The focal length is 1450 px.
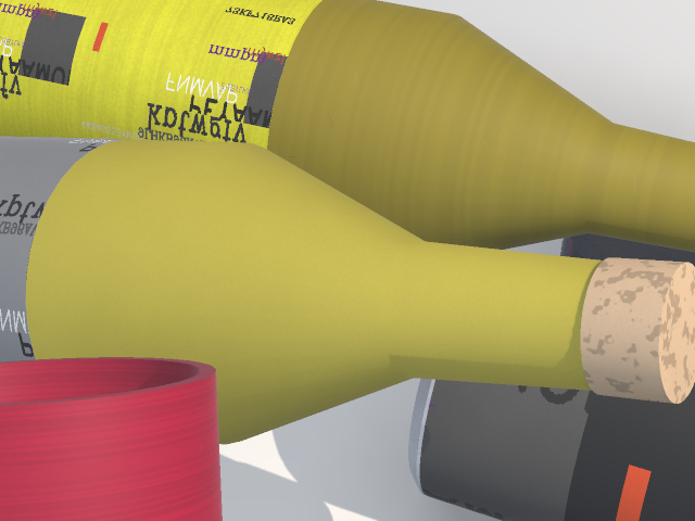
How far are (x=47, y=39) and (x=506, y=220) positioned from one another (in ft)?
0.474

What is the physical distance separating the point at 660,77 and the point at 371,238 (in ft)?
0.916

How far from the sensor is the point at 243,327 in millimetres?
331

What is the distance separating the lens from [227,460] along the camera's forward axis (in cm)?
44.6

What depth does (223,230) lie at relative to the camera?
0.335 m

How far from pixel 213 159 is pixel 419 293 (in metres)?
0.064

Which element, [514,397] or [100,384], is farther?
[514,397]

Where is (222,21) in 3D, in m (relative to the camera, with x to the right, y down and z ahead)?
(-0.036, -0.068, 0.416)

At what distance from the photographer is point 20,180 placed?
36.6cm

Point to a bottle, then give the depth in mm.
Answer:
(256,281), 330 mm

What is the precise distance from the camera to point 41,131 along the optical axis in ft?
1.425

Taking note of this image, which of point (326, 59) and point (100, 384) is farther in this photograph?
point (326, 59)

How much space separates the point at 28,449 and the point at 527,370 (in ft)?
0.377

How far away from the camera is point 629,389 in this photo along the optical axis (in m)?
0.303

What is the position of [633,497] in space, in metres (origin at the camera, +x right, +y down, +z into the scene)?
(0.074, 0.062, 0.377)

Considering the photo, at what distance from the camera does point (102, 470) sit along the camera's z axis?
0.823 feet

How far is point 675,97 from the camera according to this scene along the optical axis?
0.580m

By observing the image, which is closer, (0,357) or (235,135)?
(0,357)
